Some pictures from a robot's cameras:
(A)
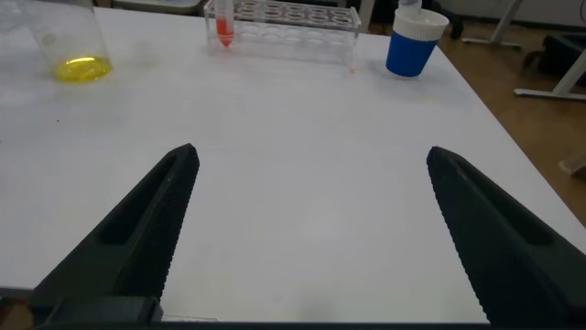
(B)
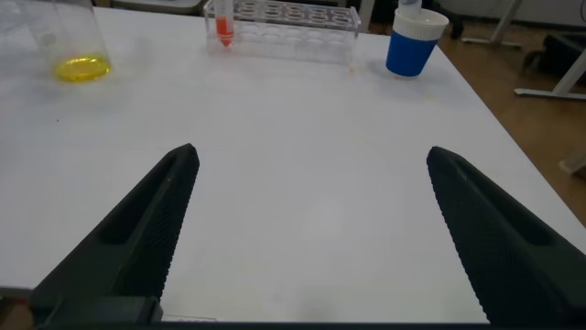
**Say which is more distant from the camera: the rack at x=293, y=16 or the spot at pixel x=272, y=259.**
The rack at x=293, y=16

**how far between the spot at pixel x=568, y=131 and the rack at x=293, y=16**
About 82.5 inches

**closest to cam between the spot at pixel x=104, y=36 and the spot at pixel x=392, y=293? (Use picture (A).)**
The spot at pixel x=392, y=293

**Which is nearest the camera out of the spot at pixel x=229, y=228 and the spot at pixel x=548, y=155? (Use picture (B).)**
The spot at pixel x=229, y=228

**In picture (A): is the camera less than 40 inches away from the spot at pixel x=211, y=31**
Yes

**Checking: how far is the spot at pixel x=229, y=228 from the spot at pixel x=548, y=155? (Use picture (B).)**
About 76.7 inches

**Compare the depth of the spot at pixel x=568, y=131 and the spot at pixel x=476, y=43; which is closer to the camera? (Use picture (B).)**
The spot at pixel x=568, y=131

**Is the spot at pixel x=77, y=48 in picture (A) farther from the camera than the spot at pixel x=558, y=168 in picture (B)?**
No

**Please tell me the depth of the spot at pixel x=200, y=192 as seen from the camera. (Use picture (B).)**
About 11.3 inches

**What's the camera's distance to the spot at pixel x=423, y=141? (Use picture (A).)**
About 14.6 inches

